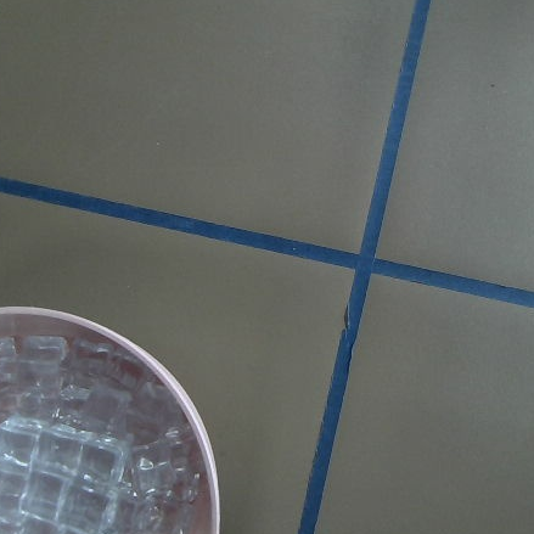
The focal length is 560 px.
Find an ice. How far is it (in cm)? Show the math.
Position in the image: (46, 488)
Edge pixels: (37, 515), (51, 473)
Span in pixels = sqrt((51 - 37)^2 + (515 - 473)^2) = 44 px
Physical span: about 2.4 cm
Depth = focal length * physical span / span in pixels = 560 * 2.4 / 44 = 30.5 cm
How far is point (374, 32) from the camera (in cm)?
37.9
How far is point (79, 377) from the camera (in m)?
0.318
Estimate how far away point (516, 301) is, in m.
0.365
